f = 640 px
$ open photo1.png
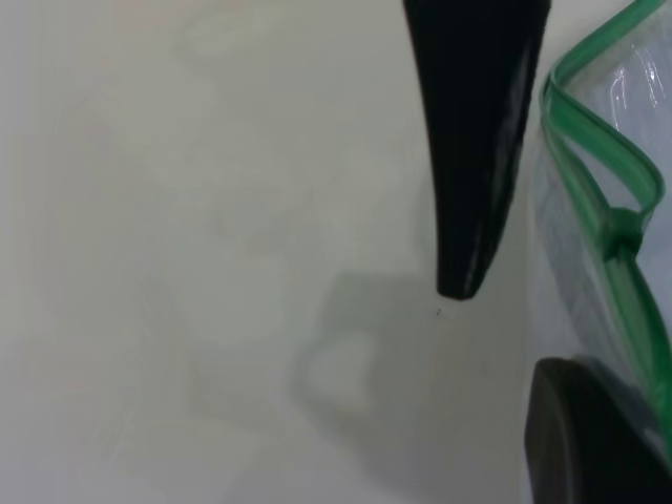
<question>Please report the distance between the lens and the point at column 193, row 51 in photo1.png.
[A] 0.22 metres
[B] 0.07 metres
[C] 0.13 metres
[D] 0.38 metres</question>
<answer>[D] 0.38 metres</answer>
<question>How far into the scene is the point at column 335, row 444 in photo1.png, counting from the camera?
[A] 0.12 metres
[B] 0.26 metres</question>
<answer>[B] 0.26 metres</answer>
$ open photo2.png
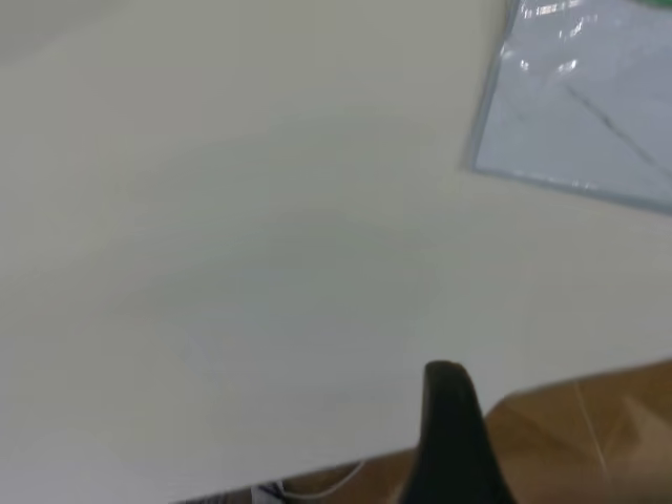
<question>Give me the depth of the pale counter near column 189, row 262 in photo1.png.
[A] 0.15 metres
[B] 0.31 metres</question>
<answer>[B] 0.31 metres</answer>
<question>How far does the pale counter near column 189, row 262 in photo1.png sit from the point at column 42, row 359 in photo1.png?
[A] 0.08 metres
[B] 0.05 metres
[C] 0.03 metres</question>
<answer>[A] 0.08 metres</answer>
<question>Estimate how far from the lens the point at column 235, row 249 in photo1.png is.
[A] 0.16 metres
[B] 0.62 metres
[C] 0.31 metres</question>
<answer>[C] 0.31 metres</answer>
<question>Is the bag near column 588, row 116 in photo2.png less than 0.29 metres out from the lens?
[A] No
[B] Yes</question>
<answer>[A] No</answer>
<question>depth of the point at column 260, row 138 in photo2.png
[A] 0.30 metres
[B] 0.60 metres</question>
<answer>[B] 0.60 metres</answer>
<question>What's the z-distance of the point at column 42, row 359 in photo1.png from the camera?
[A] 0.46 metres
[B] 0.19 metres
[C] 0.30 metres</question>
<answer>[C] 0.30 metres</answer>
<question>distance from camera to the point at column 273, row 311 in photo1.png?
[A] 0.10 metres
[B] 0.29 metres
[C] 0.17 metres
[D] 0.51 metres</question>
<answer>[B] 0.29 metres</answer>
